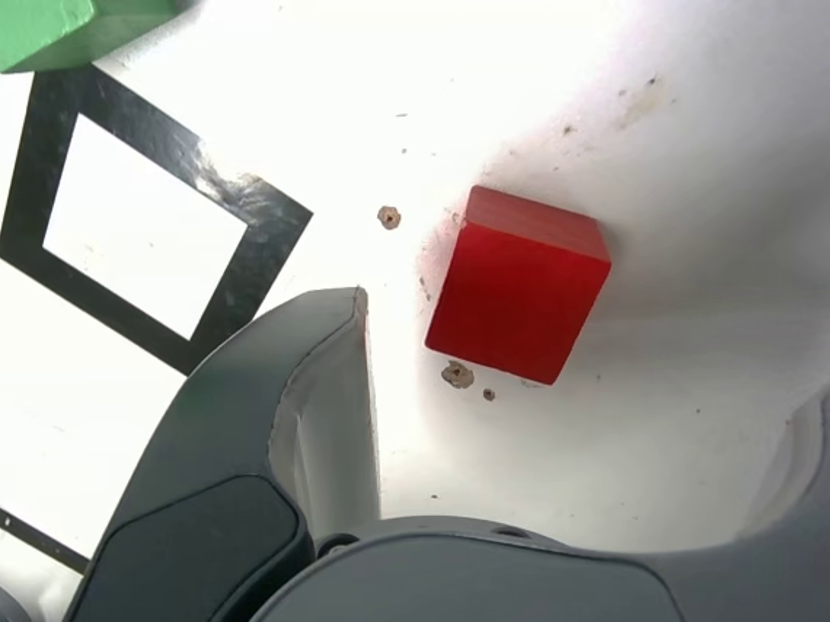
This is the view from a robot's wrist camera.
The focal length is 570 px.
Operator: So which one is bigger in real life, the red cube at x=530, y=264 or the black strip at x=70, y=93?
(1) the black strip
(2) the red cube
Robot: (1)
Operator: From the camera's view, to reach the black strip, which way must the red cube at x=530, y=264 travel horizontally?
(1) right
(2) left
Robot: (2)
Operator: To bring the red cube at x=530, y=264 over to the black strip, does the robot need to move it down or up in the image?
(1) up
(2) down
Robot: (1)
